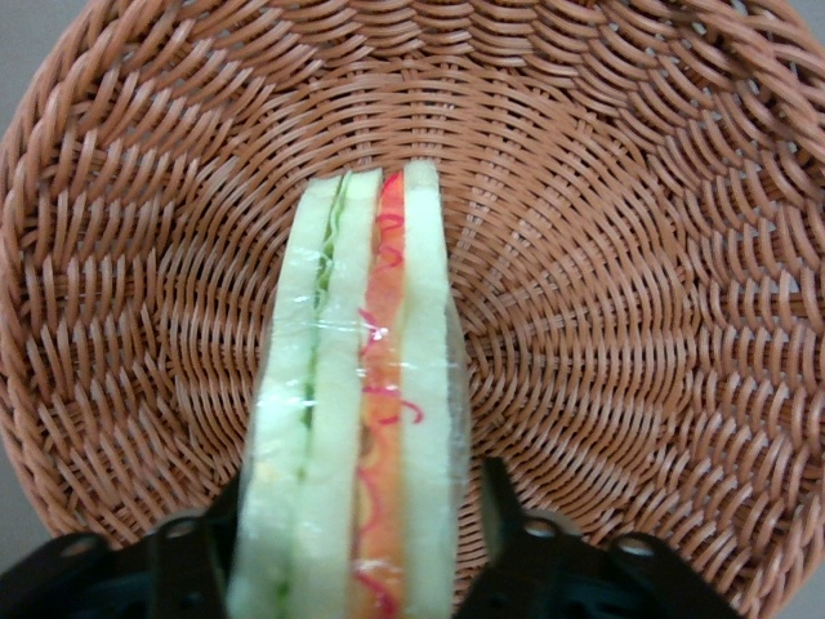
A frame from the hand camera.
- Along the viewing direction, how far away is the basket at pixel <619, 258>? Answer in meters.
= 0.189
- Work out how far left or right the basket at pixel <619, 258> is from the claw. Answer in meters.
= right by 0.089
